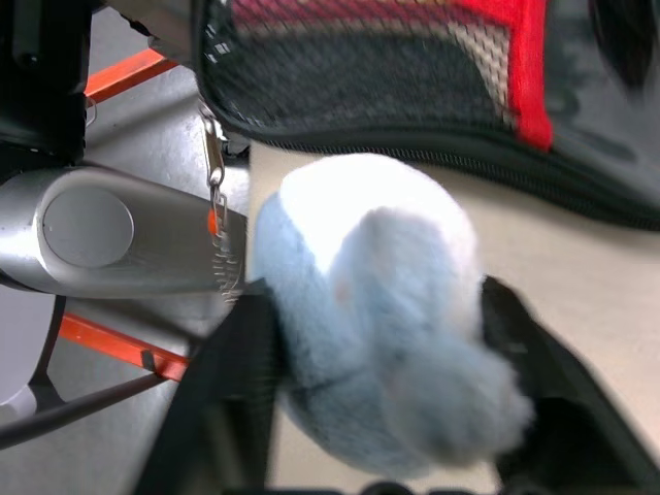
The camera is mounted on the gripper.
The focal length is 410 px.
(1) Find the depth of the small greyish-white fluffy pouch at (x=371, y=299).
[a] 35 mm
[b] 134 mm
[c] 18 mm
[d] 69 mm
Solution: [d] 69 mm
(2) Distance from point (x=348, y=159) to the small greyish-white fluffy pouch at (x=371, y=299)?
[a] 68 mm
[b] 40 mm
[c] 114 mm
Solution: [b] 40 mm
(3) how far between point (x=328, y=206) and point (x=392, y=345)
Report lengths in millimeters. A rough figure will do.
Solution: 32 mm
